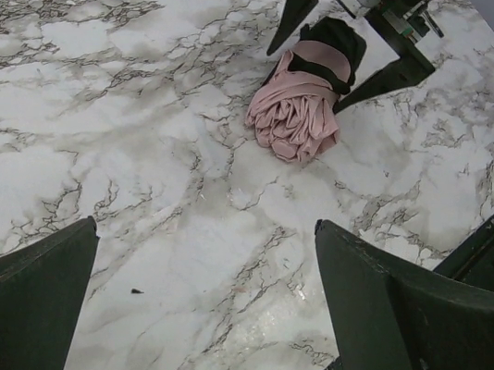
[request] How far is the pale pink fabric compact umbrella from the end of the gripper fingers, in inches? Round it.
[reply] 8in.
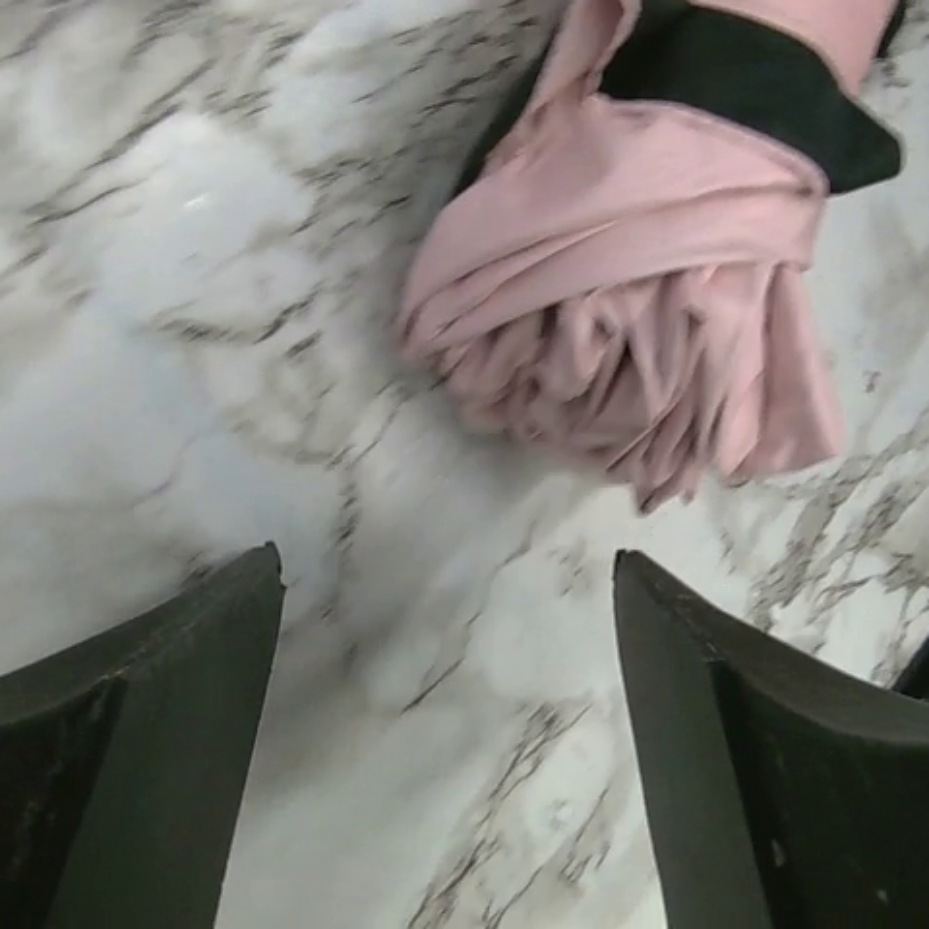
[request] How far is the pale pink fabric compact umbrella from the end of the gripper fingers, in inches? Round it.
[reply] 2in.
